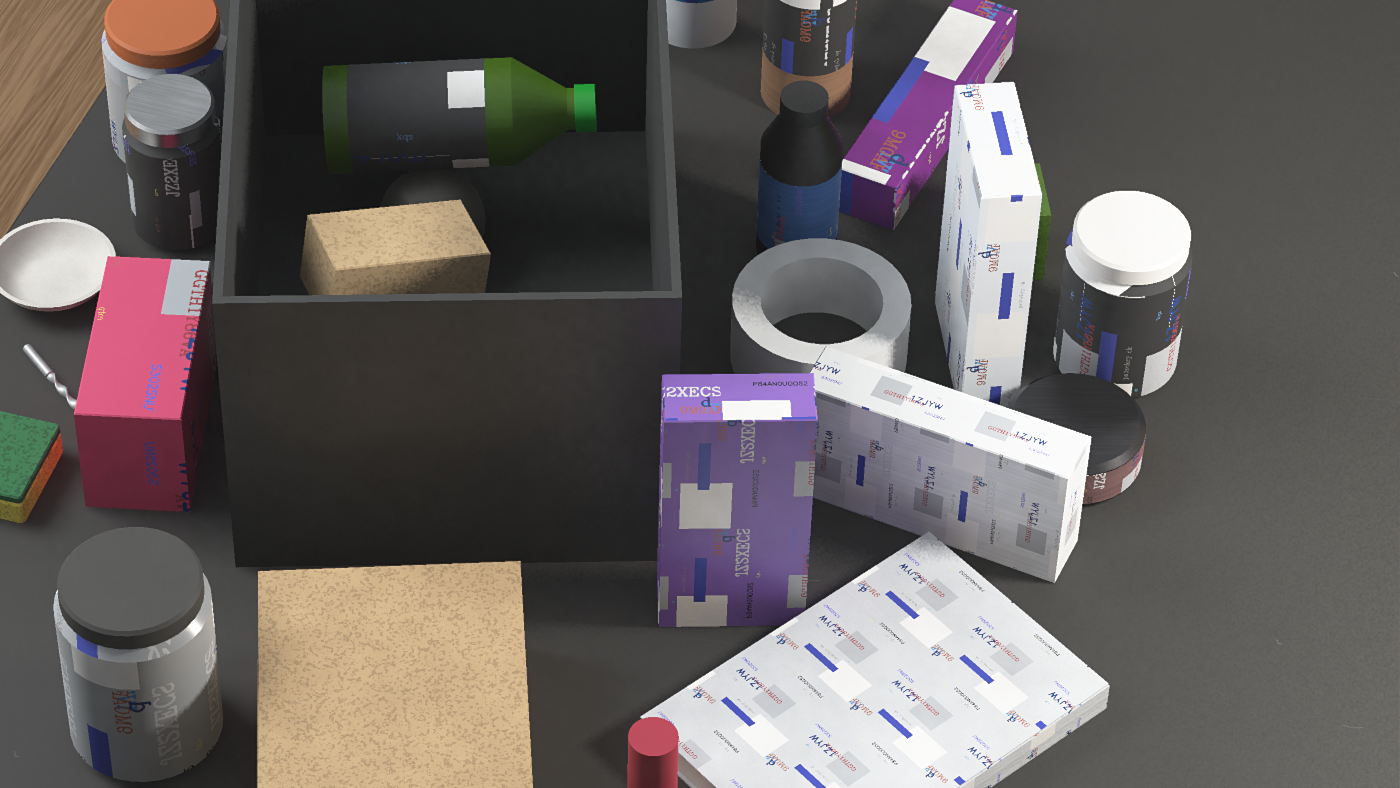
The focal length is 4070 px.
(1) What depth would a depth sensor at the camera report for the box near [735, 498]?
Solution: Estimated at 7.6 ft.
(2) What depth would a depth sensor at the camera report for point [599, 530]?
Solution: Estimated at 7.9 ft.
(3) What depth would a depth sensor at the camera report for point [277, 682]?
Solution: Estimated at 7.4 ft.
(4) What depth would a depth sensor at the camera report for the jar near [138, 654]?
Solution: Estimated at 7.3 ft.
